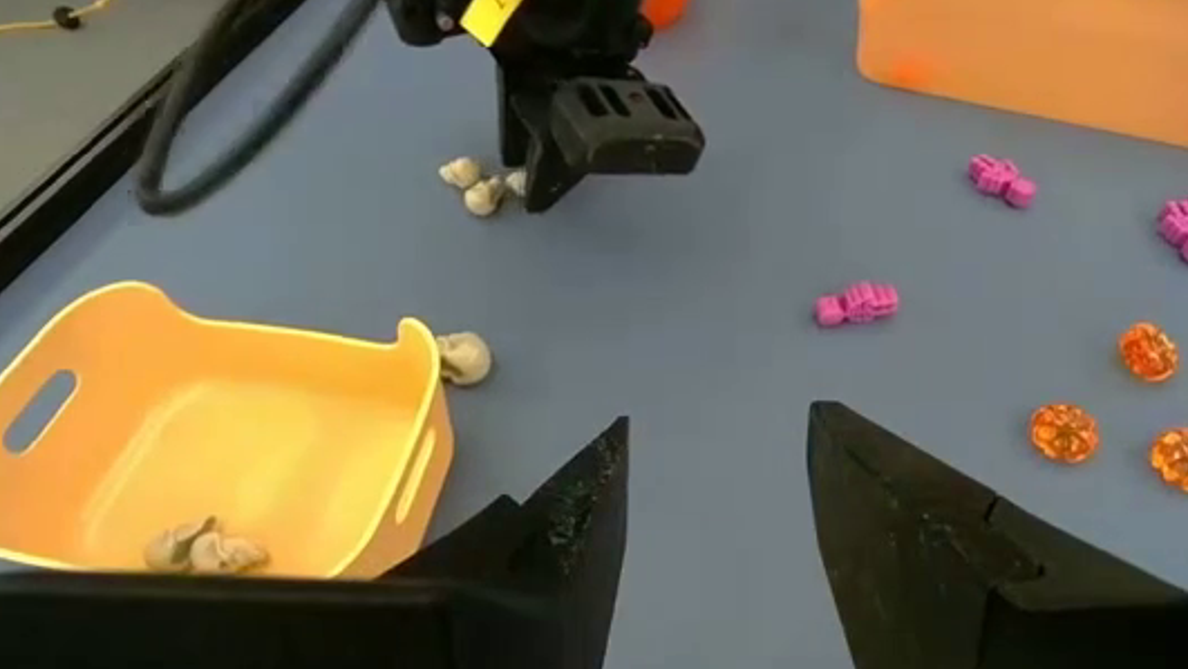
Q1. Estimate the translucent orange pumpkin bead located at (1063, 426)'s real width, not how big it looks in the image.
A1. I'd estimate 2.4cm.

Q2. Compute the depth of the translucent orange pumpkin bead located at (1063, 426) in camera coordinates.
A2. Its depth is about 27.8cm.

